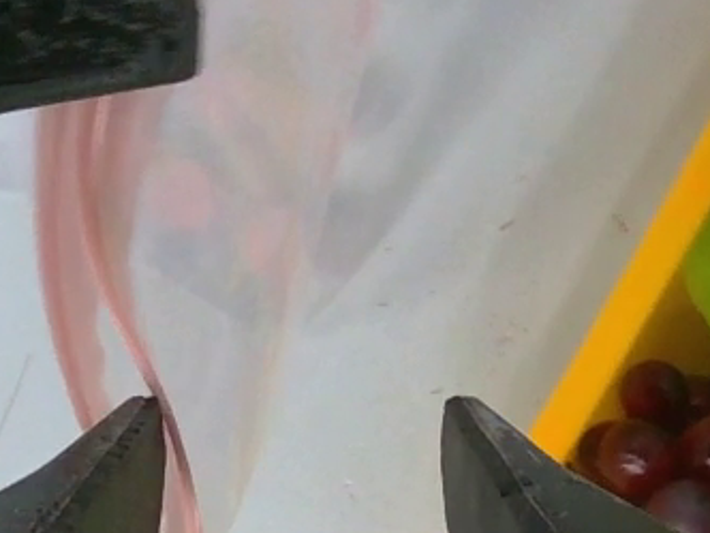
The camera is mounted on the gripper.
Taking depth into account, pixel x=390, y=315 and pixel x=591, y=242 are 73 millimeters apart.
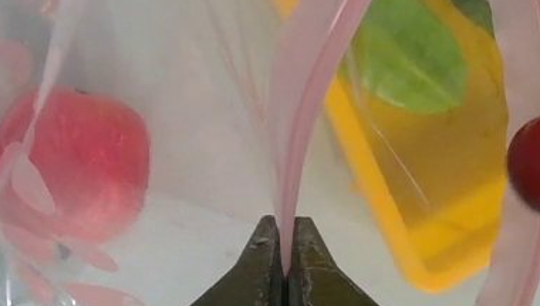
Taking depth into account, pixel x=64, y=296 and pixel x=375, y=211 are 180 millimeters apart.
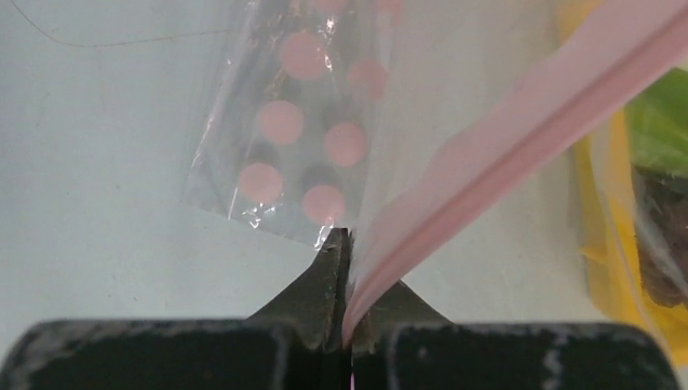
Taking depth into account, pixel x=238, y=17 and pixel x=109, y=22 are 75 millimeters apart.
